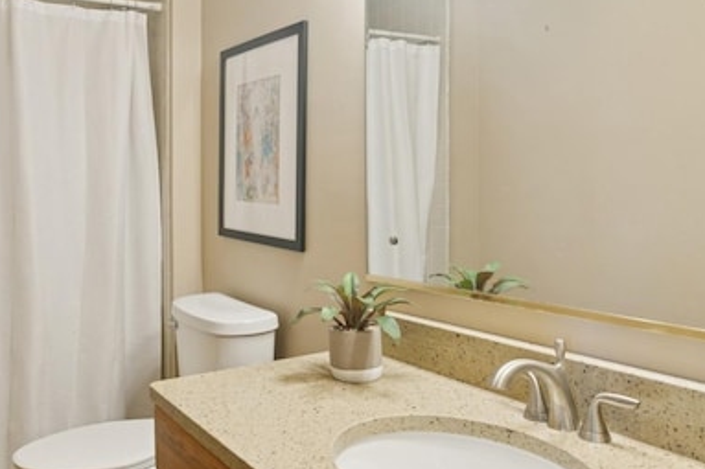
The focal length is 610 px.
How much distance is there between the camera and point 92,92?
217 cm

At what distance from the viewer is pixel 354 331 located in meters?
1.26

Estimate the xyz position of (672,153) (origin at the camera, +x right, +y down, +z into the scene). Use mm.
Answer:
(473, -124, 979)

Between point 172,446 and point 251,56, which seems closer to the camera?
point 172,446

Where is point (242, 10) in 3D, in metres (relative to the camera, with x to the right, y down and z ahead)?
(-0.38, -0.77, 2.01)

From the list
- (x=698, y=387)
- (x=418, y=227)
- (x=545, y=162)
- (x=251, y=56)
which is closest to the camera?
(x=698, y=387)

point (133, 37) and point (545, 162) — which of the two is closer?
point (545, 162)

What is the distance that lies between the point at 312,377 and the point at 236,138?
1040 mm

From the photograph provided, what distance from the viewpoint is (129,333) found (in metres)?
2.29

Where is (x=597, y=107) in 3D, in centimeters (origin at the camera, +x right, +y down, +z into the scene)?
(40, -22, 107)

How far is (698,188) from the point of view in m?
0.96

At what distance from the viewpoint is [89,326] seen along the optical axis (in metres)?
2.20

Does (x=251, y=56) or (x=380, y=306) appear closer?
(x=380, y=306)

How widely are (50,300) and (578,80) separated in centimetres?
186

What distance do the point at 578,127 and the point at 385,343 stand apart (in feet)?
2.17

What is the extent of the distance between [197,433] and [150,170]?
4.84 feet

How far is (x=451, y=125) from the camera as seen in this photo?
4.34 feet

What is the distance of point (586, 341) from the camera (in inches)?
44.2

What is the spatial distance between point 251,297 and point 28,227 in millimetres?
829

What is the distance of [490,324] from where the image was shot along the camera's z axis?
4.22 ft

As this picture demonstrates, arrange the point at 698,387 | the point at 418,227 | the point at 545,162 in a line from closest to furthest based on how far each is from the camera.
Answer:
1. the point at 698,387
2. the point at 545,162
3. the point at 418,227

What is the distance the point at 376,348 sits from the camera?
4.17ft

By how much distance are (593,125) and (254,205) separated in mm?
1146
